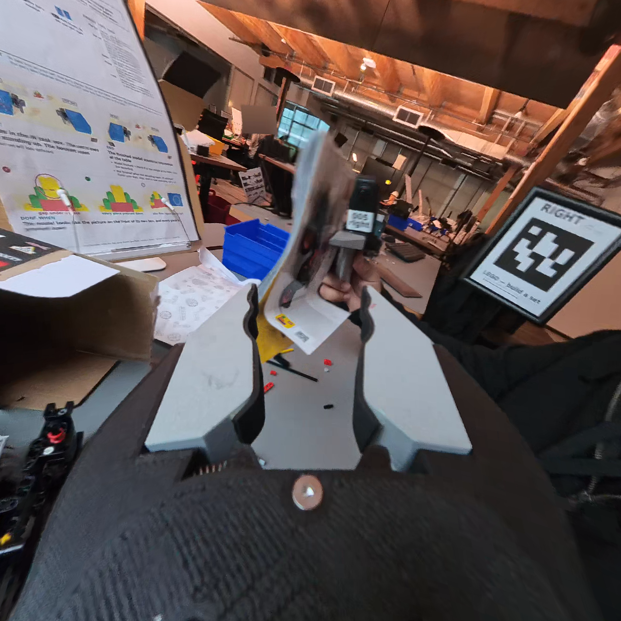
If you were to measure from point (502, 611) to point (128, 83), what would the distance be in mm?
672

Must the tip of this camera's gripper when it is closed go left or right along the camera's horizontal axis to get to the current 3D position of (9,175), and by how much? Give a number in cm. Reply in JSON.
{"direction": "left", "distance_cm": 35.7}

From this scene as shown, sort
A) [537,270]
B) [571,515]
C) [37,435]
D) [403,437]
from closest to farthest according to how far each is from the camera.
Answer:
[403,437], [37,435], [571,515], [537,270]

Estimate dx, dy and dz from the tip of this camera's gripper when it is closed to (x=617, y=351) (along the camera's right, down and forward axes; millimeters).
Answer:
(388, 66, 177)

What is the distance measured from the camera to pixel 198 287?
49.9 cm

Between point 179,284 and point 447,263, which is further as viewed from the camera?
point 447,263

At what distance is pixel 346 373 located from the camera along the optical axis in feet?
1.64

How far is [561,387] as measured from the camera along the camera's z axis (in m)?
0.34

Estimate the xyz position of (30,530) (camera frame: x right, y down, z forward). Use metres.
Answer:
(-0.192, 0.151, 0.179)

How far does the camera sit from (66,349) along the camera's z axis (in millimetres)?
326

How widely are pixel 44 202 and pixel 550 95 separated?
4.44 m

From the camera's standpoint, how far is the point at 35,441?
195 millimetres

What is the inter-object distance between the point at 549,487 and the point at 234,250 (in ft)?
2.16

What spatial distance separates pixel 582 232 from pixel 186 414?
0.96 metres

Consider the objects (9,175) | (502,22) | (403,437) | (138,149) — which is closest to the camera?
(403,437)

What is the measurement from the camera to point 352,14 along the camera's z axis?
3351 mm

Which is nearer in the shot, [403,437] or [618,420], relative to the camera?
[403,437]

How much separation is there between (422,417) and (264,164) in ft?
3.78

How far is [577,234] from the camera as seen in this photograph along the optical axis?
2.184ft

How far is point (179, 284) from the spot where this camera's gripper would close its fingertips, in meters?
0.41

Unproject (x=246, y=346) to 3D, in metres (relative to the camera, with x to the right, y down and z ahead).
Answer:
(-0.022, 0.012, 0.090)

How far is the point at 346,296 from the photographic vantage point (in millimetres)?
386

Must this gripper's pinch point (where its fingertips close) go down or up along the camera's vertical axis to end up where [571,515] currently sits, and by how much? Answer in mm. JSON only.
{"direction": "down", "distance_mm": 229}

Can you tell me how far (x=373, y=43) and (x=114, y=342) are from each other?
4687 mm

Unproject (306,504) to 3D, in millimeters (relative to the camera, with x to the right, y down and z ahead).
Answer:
(-1, 40, 53)

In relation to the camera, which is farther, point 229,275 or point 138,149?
point 229,275

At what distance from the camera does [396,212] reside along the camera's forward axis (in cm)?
280.2
